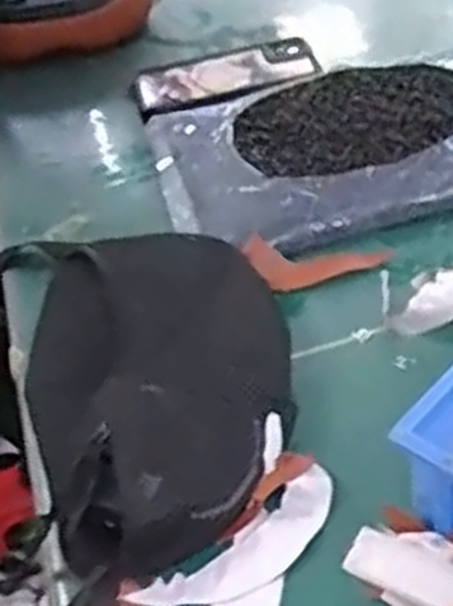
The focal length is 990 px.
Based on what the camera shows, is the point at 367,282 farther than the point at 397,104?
No

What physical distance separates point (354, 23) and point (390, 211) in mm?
683

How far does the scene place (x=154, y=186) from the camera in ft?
2.713

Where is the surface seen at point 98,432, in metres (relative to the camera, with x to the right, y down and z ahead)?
(-0.069, 0.070, 0.543)

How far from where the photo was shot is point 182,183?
2.665ft

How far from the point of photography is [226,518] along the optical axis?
1.786 feet

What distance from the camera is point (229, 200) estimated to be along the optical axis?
2.494 ft

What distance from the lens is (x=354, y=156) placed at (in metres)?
0.764

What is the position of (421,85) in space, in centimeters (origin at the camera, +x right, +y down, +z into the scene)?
(16.6, -18.4, 83.2)

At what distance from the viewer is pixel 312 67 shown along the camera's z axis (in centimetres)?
92.4

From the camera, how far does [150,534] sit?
1.744 feet

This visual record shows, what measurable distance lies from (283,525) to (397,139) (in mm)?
354

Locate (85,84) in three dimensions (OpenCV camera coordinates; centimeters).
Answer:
(-14.0, -21.9, 102.5)

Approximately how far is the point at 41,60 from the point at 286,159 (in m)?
0.394

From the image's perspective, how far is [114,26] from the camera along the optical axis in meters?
1.062

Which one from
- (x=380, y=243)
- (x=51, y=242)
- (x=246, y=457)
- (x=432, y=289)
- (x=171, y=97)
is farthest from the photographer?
(x=171, y=97)

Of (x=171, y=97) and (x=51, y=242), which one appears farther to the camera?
(x=171, y=97)

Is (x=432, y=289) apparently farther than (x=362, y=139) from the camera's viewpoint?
No

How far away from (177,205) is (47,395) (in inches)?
8.85

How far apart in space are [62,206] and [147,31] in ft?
1.080

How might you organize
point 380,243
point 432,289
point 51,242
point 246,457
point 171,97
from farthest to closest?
point 171,97
point 51,242
point 380,243
point 432,289
point 246,457

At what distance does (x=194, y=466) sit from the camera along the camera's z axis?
558 mm

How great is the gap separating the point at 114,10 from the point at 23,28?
94 mm
